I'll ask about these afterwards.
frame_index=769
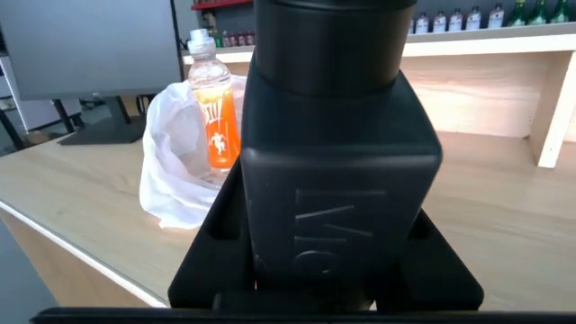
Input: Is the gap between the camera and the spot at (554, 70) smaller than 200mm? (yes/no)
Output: no
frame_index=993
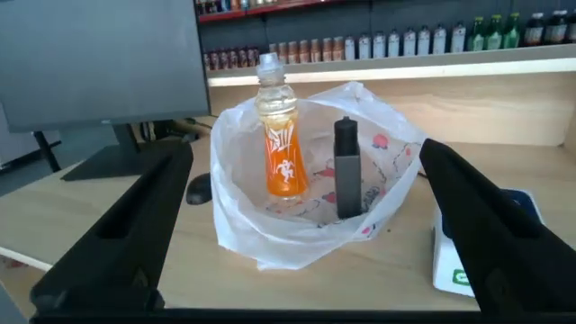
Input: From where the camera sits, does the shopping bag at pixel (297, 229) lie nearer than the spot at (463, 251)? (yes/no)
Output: no
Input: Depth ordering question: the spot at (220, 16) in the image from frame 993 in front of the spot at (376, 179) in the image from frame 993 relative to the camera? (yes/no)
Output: no
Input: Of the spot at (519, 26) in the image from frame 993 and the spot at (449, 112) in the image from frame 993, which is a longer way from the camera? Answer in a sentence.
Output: The spot at (519, 26) in the image from frame 993 is farther.
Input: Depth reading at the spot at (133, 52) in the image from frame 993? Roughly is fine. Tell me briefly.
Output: Around 662mm.
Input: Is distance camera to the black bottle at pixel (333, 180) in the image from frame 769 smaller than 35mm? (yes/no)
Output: no
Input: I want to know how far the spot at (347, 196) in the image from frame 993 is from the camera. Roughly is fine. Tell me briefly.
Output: Depth: 432mm.
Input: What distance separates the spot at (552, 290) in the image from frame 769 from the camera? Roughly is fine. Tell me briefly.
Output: Looks like 264mm.
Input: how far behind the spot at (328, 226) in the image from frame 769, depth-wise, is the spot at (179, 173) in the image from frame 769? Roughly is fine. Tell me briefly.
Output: 406mm, approximately.
